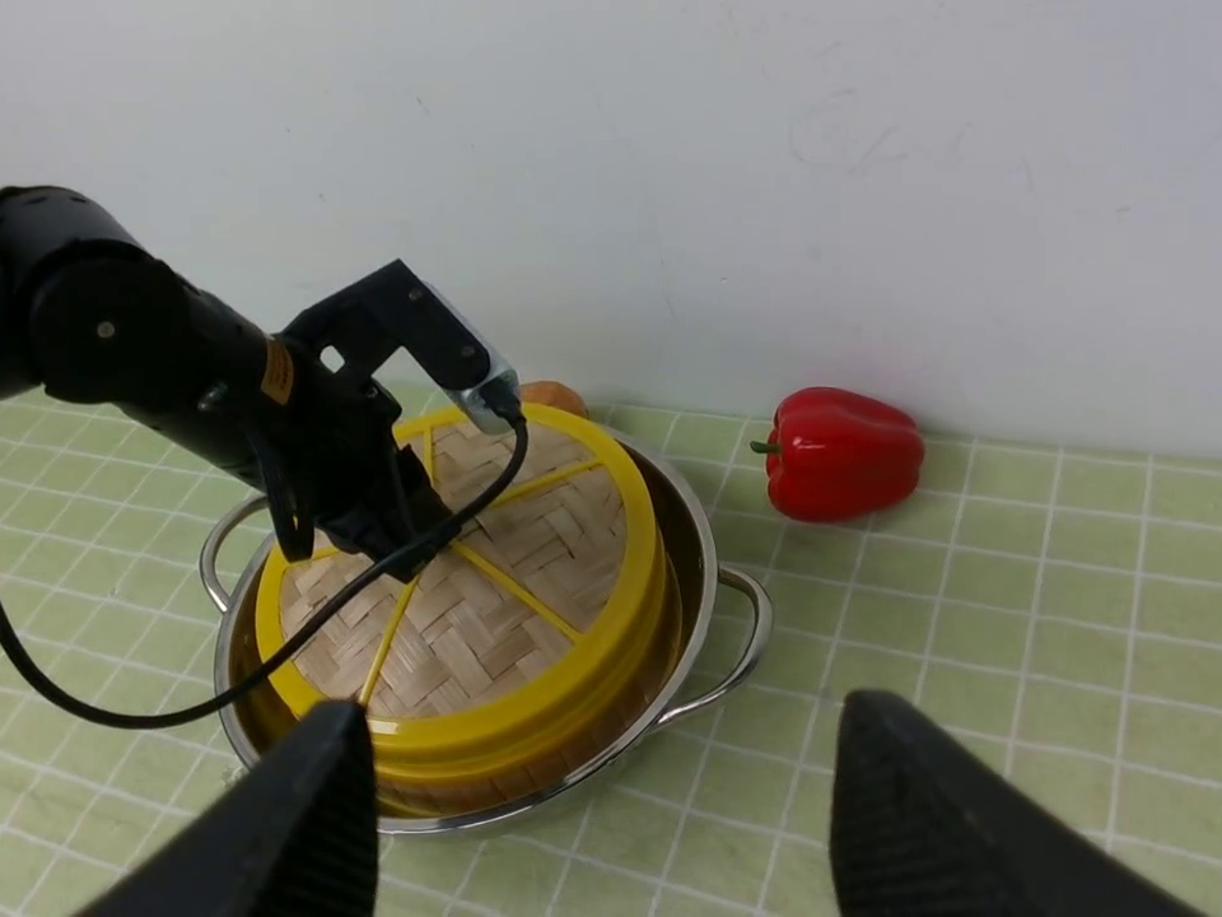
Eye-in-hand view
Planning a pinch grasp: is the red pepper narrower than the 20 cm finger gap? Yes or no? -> Yes
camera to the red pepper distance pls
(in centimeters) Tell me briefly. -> Close to 65.3 cm.
